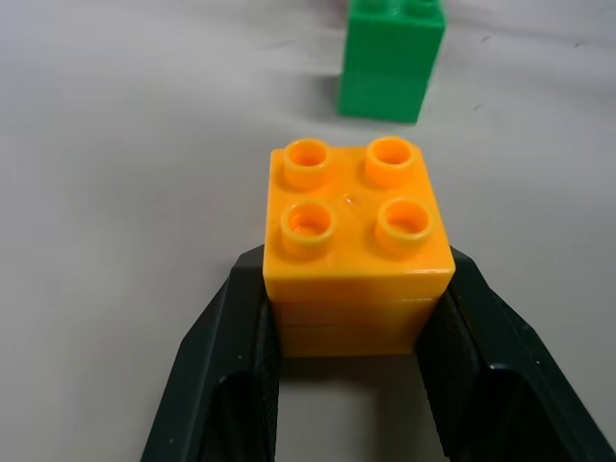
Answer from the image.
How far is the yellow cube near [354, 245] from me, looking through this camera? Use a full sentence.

By my estimate, the yellow cube near [354, 245] is 6.9cm from the camera.

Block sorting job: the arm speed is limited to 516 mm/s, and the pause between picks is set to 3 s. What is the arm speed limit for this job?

The arm speed limit is 516 mm/s.

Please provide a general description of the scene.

An orange toy block with four hollow studs on top is positioned between two black gripper fingers. A green studded block stands behind it, partly cut off by the top edge of the photo. The background is a plain, pale grey surface.

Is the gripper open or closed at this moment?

The gripper is closed around the orange block.

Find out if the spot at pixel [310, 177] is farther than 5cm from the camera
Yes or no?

yes

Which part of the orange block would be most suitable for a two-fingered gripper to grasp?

Its flat, opposite sides

